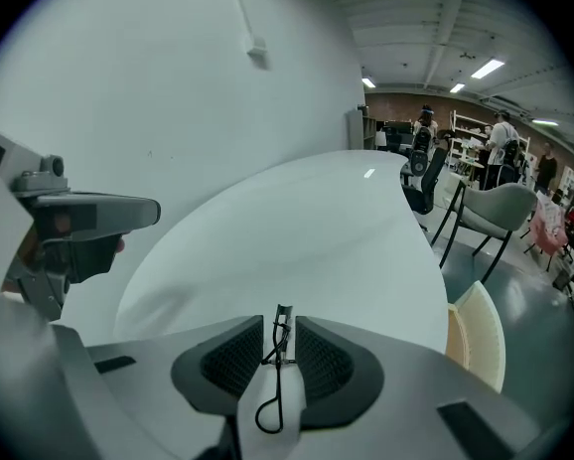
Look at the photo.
Hey, which is nearer the camera, the surface at <168, 213> or the surface at <279, 167>?
A. the surface at <168, 213>
B. the surface at <279, 167>

A. the surface at <168, 213>

Depth difference? the surface at <356, 205> vs. the surface at <401, 331>.
A. 187 mm
B. 123 mm
C. 81 mm

A. 187 mm

What's the distance to the surface at <182, 297> from the camera position?
A. 124 mm
B. 178 mm

B. 178 mm

Could you work out the distance between the surface at <182, 297> and the surface at <298, 277>?
A. 371 mm
B. 170 mm

B. 170 mm

In terms of distance to the camera, which is greater: the surface at <210, 233> or the surface at <298, 277>?
A. the surface at <298, 277>
B. the surface at <210, 233>

B. the surface at <210, 233>

